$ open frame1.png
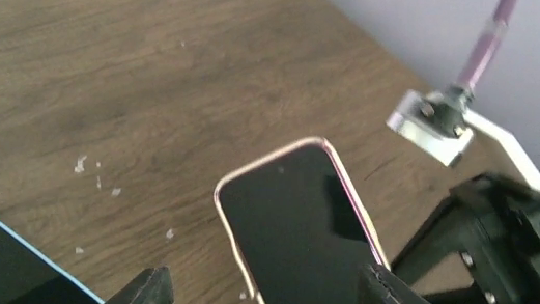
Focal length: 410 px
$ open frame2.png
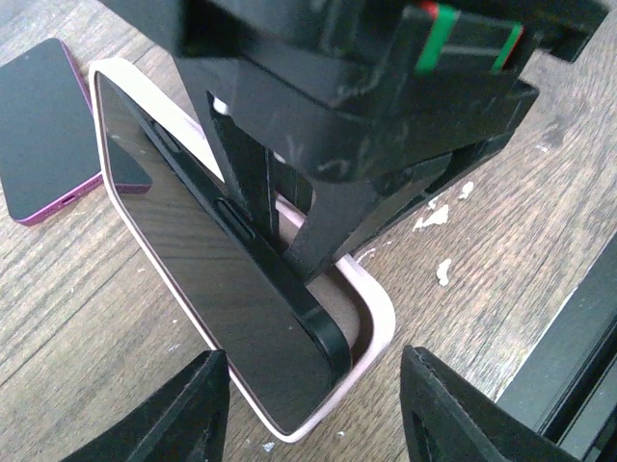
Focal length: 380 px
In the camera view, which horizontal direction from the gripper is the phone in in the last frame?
left
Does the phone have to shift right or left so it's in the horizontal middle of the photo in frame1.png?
right
